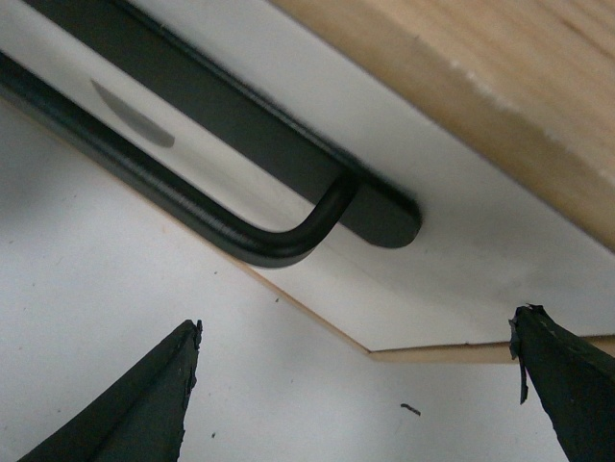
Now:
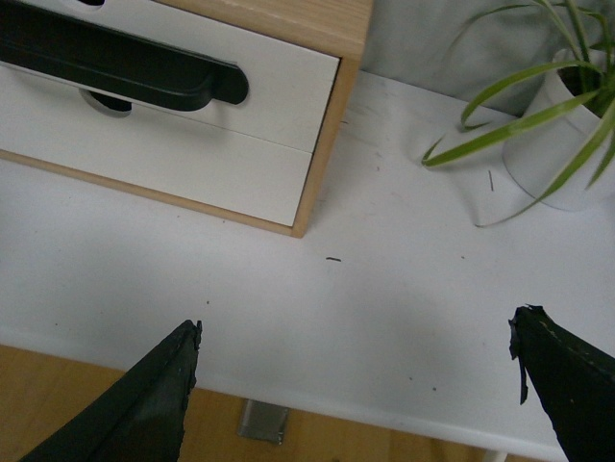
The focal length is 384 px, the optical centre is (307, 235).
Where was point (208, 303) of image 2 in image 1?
[212, 437]
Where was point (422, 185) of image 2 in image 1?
hidden
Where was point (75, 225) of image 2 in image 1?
[70, 247]
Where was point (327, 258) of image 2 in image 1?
[402, 405]
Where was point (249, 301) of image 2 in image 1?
[272, 450]
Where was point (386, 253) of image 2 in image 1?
[487, 419]
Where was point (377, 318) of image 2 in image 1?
out of view
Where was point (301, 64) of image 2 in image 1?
[577, 273]
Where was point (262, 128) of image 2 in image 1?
[399, 281]
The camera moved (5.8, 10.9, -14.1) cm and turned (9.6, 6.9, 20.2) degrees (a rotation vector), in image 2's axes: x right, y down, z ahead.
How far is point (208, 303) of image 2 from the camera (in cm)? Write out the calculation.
Match in image 1: (212, 437)
Lens distortion: small
With the camera's turn undone = (212, 437) rotated by (-9.6, -6.9, -20.2) degrees = (248, 568)
Parallax in y = 568 - 303 = 265 px
Pixels from centre = 568 - 235 = 333 px
Depth = (focal length · move down - pixels from centre · move ahead) / parallax = (384 · 10.9 - 333 · (-14.1)) / 265 = (4185.6 - (-4695.3)) / 265 = 8880.9 / 265 = 33.5 cm
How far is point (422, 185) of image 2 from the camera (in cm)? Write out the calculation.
Match in image 1: hidden, so can't triangulate
Estimated depth ≈ 47.6 cm
